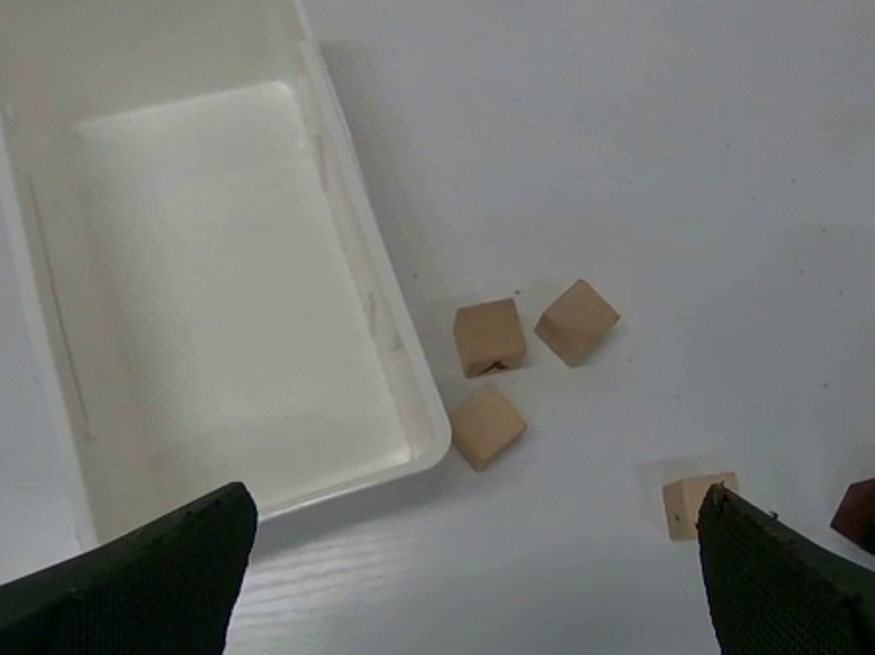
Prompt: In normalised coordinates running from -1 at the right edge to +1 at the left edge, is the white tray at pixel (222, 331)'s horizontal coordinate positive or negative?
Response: positive

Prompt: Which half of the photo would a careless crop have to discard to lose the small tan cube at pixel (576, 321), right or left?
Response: right

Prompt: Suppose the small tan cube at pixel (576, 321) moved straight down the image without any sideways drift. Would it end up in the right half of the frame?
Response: yes

